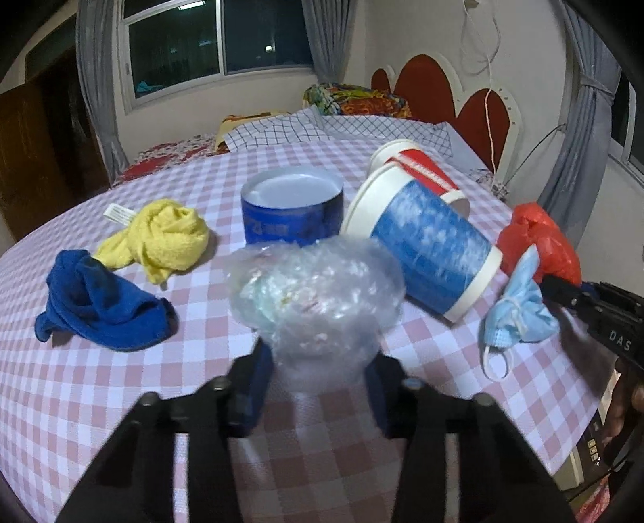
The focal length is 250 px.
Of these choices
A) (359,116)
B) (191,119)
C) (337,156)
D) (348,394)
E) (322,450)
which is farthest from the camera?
(191,119)

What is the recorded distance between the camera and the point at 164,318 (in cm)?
12.6

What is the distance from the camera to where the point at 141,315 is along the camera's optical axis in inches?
4.93

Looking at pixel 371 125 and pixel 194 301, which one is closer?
pixel 194 301

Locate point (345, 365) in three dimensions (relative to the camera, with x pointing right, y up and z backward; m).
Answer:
(0.010, -0.042, -0.094)

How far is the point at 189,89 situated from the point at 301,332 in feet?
7.388

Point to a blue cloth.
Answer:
(96,302)

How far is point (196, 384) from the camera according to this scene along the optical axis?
108 millimetres

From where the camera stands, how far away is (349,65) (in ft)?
5.538

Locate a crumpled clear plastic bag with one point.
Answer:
(314, 290)

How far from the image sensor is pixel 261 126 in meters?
1.103

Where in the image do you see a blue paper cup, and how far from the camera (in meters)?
(427, 246), 0.117 meters

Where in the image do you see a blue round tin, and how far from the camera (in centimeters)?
[292,209], 13.6 centimeters

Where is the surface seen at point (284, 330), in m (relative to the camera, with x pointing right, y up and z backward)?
(-0.015, -0.027, -0.093)

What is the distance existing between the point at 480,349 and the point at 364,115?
145.8 centimetres

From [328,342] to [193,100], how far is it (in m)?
2.246

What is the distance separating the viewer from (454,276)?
114 mm

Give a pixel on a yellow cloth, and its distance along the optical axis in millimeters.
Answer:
(161, 238), 150 millimeters

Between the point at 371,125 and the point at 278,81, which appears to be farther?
the point at 278,81

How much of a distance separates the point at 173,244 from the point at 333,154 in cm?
28.4

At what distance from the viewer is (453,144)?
1.041m

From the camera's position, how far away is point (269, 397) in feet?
0.352
